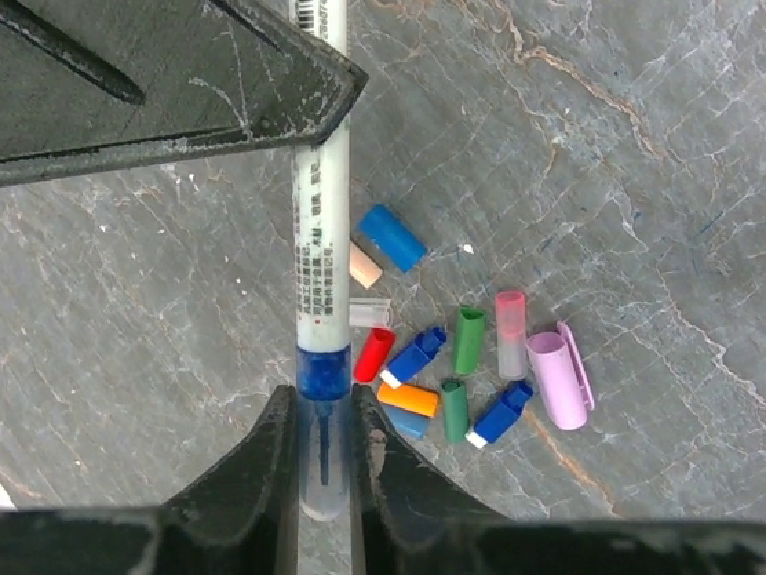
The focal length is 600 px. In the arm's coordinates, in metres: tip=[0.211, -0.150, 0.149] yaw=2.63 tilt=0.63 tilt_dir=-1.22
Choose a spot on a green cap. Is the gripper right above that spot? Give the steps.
Green cap: at (469, 330)
Spot straight below the gripper: (485, 230)
Error right in the image ≈ 0.001 m
Error up in the image ≈ -0.044 m
Image right, in the arm's axes = (cos(yaw), sin(yaw)) = (cos(2.63), sin(2.63)) = (-0.872, 0.490)
Image up, in the arm's axes = (-sin(yaw), cos(yaw)) = (-0.490, -0.872)
Move = error right × image right + error up × image up = 0.001 × (-0.872, 0.490) + (-0.044) × (-0.490, -0.872) = (0.021, 0.039) m
Goal = tip + move = (0.211, -0.150) + (0.021, 0.039) = (0.232, -0.111) m
Distance to move = √(0.021² + 0.039²) = 0.044 m
Lined up (within 0.02 m)? 0.044 ≥ 0.02, so no
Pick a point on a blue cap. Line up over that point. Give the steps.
Blue cap: at (383, 229)
Spot straight below the gripper: (485, 230)
Error right in the image ≈ -0.042 m
Error up in the image ≈ -0.002 m
Image right, in the arm's axes = (cos(yaw), sin(yaw)) = (cos(2.63), sin(2.63)) = (-0.872, 0.490)
Image up, in the arm's axes = (-sin(yaw), cos(yaw)) = (-0.490, -0.872)
Move = error right × image right + error up × image up = -0.042 × (-0.872, 0.490) + (-0.002) × (-0.490, -0.872) = (0.038, -0.019) m
Goal = tip + move = (0.211, -0.150) + (0.038, -0.019) = (0.249, -0.169) m
Distance to move = √(0.038² + (-0.019)²) = 0.042 m
Lined up already (within 0.02 m)? 0.042 ≥ 0.02, so no
